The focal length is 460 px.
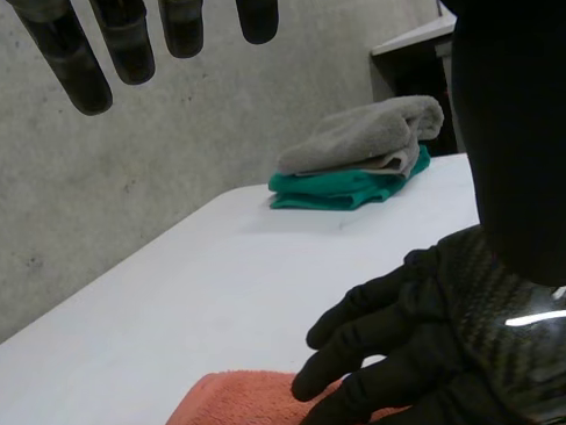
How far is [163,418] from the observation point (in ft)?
1.153

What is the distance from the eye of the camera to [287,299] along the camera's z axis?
1.528 ft

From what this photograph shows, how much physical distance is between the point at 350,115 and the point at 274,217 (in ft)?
0.647

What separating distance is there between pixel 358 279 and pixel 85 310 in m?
0.386

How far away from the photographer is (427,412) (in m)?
0.165

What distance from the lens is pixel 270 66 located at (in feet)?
3.856

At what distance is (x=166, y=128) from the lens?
2.882 ft

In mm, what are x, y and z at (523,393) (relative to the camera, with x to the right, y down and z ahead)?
(77, 58, 146)

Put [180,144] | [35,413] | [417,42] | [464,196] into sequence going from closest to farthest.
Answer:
[35,413]
[464,196]
[180,144]
[417,42]

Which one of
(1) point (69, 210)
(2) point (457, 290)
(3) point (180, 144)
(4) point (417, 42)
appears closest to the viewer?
(2) point (457, 290)

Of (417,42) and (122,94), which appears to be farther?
(417,42)

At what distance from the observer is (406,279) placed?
20.7 cm

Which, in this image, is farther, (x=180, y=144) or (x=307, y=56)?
(x=307, y=56)

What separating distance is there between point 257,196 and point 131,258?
252 millimetres

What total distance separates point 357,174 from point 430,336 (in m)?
0.461

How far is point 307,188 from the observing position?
67.9 centimetres

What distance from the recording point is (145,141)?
32.94 inches

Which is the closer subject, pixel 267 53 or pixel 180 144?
pixel 180 144

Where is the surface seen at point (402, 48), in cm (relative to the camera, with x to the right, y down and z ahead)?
(46.0, -63.3, 176.6)

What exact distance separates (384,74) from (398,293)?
1.734 meters

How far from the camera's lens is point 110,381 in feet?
1.390

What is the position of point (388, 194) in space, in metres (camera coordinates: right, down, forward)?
(0.145, -0.025, 0.633)

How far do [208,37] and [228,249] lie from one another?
559mm
